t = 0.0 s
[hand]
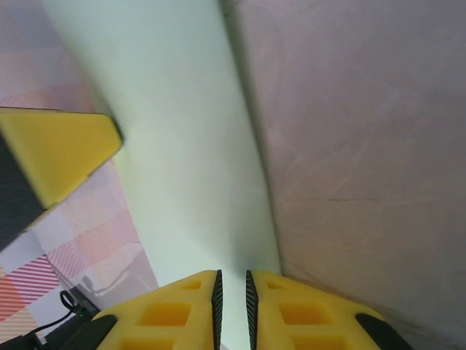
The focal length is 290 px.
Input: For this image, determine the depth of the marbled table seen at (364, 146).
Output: Roughly 5cm from the viewpoint.
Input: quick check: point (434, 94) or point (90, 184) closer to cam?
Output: It's point (434, 94).
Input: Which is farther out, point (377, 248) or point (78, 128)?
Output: I'd go with point (78, 128).
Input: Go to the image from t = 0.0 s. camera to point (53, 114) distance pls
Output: Depth: 10cm.
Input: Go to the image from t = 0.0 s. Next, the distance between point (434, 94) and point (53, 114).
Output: It's about 11cm.
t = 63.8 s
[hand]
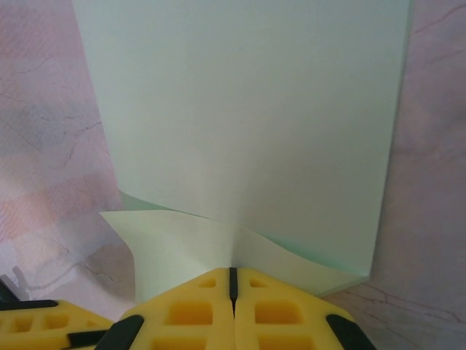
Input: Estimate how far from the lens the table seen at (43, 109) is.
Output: The depth is 14cm.
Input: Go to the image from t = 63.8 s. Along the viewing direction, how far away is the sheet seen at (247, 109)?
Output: About 7cm from the camera.
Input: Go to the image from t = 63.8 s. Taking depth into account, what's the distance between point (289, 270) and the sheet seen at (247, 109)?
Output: Approximately 5cm.
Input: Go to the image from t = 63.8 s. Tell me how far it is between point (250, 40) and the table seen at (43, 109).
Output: Best guess: 12cm.
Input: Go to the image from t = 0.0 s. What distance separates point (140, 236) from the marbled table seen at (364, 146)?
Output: They're about 14cm apart.
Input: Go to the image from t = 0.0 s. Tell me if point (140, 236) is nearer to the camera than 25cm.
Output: yes
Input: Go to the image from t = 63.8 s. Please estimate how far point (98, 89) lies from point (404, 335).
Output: Roughly 12cm in a straight line.
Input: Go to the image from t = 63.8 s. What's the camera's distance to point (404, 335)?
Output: It's 7cm away.
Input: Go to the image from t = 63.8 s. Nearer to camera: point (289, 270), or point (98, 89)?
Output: Point (289, 270) is in front.
